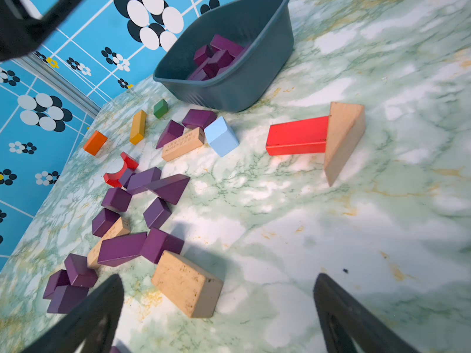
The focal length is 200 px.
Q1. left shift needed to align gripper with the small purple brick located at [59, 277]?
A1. yes

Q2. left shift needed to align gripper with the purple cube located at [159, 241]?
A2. yes

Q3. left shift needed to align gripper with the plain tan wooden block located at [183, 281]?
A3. yes

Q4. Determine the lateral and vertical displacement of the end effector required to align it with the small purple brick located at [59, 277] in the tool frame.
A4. left by 21.9cm; down by 16.0cm

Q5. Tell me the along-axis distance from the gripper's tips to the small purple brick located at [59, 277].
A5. 12.3cm

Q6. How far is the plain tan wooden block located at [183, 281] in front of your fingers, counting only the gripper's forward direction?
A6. 4.7cm

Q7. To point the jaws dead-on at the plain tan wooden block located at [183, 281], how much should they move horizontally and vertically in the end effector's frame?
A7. left by 2.6cm; down by 6.2cm

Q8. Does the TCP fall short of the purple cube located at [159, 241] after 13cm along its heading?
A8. no

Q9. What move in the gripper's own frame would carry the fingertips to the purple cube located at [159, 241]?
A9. left by 5.6cm; down by 6.3cm; forward by 8.9cm

